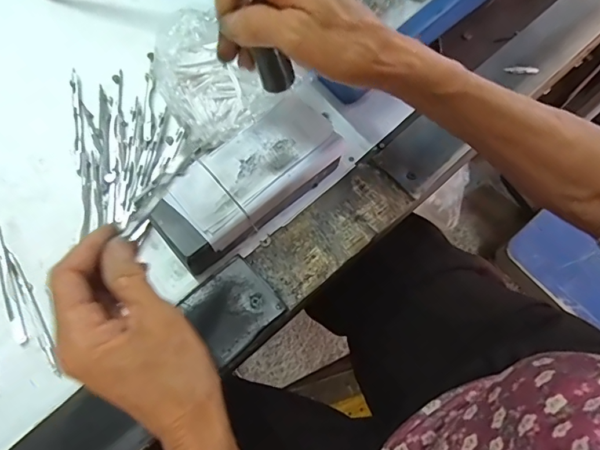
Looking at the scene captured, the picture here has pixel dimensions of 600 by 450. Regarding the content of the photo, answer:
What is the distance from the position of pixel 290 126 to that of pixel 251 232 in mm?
89

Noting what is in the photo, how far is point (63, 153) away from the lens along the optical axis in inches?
15.02

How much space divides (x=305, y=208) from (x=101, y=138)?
188 mm

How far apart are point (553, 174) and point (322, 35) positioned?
0.17 meters

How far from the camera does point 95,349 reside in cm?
20.0

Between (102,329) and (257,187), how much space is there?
0.16 meters

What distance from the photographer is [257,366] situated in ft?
3.16

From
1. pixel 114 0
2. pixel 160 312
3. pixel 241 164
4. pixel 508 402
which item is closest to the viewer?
pixel 160 312

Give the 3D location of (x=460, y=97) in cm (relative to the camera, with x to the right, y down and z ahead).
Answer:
(9.3, -7.5, 26.9)

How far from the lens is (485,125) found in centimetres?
28.2

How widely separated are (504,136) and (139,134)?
286 mm

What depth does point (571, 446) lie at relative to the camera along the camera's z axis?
0.780 feet

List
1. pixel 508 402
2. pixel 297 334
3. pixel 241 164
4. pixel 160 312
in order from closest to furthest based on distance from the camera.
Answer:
1. pixel 160 312
2. pixel 508 402
3. pixel 241 164
4. pixel 297 334

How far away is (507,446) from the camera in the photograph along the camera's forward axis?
0.893 ft

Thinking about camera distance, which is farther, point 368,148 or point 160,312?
point 368,148

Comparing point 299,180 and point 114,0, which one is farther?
point 114,0

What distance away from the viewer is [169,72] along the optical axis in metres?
0.40

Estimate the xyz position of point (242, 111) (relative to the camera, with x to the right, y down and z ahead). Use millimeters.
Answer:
(-50, -98, 386)

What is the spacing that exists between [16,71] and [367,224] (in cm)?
36.4

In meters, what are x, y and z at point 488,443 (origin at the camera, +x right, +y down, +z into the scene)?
(0.117, 0.135, 0.287)

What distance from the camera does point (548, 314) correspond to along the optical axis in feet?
1.53

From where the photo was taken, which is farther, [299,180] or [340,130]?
[340,130]

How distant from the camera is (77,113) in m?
0.39
